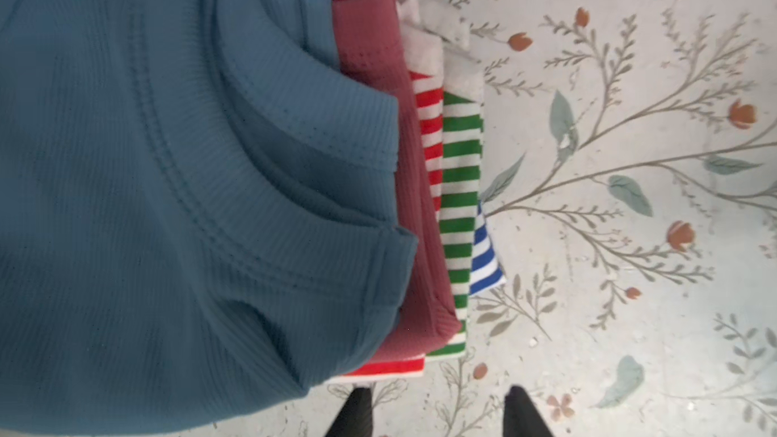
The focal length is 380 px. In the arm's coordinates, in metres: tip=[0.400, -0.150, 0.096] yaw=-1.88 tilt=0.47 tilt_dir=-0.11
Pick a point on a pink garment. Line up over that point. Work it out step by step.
Pink garment: pixel (365, 11)
Going straight down, the gripper lands at: (446, 345)
Offset right in the image ≈ -0.023 m
Offset up in the image ≈ 0.101 m
Image right, in the arm's axes = (cos(yaw), sin(yaw)) = (cos(-1.88), sin(-1.88)) = (-0.304, -0.953)
Image up, in the arm's axes = (-sin(yaw), cos(yaw)) = (0.953, -0.304)
Move = offset right × image right + offset up × image up = -0.023 × (-0.304, -0.953) + 0.101 × (0.953, -0.304) = (0.103, -0.009) m
Goal = tip + move = (0.400, -0.150) + (0.103, -0.009) = (0.503, -0.159) m
Length of the move = √(0.103² + (-0.009)²) = 0.103 m
Lined up before moving (within 0.02 m)? 0.103 ≥ 0.02, so no
